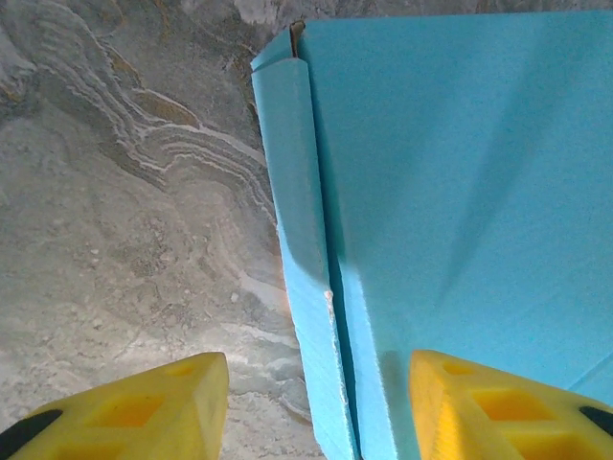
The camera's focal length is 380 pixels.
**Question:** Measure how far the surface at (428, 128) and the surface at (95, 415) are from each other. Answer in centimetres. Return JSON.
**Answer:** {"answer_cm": 9.5}

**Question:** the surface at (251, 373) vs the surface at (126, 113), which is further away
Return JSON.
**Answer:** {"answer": "surface at (251, 373)"}

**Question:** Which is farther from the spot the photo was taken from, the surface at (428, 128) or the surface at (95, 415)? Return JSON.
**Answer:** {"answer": "surface at (428, 128)"}

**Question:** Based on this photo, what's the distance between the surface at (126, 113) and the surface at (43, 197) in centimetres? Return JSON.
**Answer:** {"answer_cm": 2.8}

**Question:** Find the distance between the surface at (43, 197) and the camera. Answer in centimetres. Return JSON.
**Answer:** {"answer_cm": 8.7}

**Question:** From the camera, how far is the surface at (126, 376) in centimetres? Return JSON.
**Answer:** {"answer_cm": 10.5}

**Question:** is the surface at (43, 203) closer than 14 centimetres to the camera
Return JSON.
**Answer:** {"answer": true}

